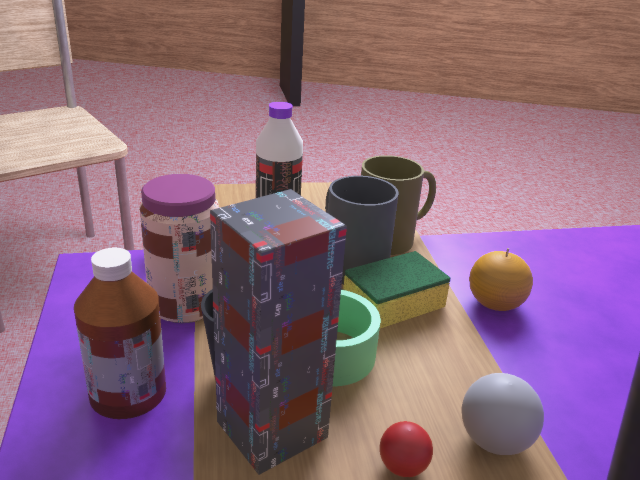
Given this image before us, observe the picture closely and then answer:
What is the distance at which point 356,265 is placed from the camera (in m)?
0.728

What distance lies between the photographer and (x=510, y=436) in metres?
0.497

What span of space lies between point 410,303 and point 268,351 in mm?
272

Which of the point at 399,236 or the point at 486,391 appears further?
the point at 399,236

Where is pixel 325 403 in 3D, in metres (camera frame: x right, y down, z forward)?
(0.004, 0.134, 0.513)

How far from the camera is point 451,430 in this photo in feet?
1.818

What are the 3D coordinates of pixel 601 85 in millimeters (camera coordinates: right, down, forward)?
(1670, -917, 3725)

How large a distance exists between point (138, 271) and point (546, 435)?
1.563 feet

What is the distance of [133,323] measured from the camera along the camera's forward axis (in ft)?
1.644

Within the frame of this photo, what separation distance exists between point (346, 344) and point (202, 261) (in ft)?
0.557

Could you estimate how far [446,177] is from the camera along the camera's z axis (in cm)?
278.6

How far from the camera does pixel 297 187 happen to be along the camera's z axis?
84.4 centimetres

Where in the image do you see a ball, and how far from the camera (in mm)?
(406,449), 485 mm

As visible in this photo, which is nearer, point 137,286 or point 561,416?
point 137,286

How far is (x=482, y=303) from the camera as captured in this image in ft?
2.311

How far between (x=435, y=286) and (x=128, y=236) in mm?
1313

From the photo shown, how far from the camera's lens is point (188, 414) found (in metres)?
0.553

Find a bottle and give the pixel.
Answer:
[120, 338]

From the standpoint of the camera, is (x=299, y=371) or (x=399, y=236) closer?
(x=299, y=371)
